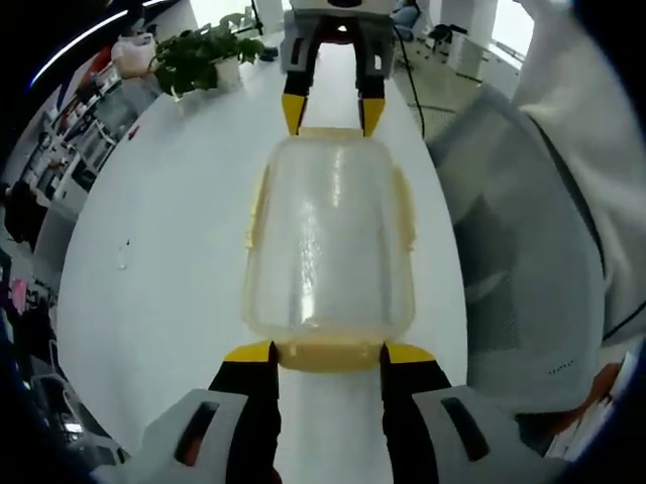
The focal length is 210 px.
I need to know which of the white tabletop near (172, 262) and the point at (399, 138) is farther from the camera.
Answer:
the point at (399, 138)
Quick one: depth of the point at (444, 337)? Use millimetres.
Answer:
approximately 213 millimetres
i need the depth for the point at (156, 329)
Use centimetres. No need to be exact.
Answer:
approximately 23 centimetres
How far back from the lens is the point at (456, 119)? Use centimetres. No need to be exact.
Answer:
approximately 27 centimetres
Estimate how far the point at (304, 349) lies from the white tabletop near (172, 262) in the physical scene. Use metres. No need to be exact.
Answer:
approximately 0.29 metres
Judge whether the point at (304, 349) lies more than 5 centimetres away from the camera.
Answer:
yes
